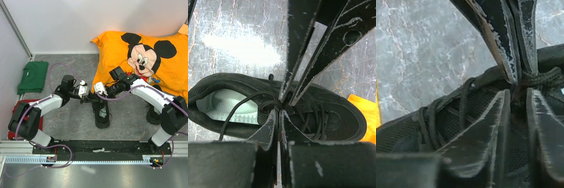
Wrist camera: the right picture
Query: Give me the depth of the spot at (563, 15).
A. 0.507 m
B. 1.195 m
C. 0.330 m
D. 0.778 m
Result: C.
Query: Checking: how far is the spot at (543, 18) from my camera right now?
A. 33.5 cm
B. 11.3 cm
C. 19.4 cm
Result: A.
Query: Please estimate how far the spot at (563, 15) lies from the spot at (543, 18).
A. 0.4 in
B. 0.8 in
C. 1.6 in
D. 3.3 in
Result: B.
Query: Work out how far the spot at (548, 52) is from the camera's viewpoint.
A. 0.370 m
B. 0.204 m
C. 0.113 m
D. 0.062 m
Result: B.
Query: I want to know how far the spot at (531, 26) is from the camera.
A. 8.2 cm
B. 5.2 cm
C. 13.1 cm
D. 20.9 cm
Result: C.
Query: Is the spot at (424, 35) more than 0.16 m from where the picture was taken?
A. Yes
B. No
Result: A.
